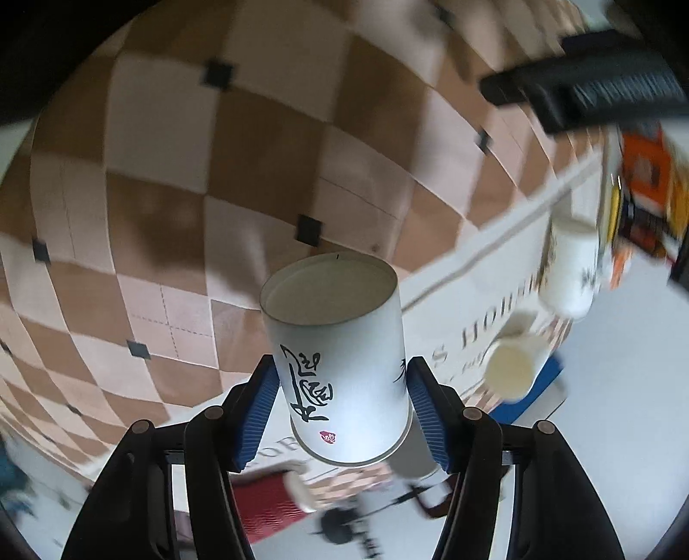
Depth order question: does the point at [393, 191] come after the white cup near [568, 271] going away from the camera?
no
Is the point at [174, 317] set back farther from the camera than the point at [229, 379]?
no
Straight-line distance, the point at [315, 275] to the white cup near [568, 271]? Give it in centimetres. Use a full sentence.
A straight line from the point at [315, 275] to the white cup near [568, 271] would be 23.2 centimetres long.
Depth estimate for the point at [315, 275], please. Give it in centimetres. Use a full sentence.
The camera sees the point at [315, 275] at a depth of 9.9 centimetres.
Judging by depth only, is the point at [247, 484] nearer to the viewer than the point at [210, 253]?
no
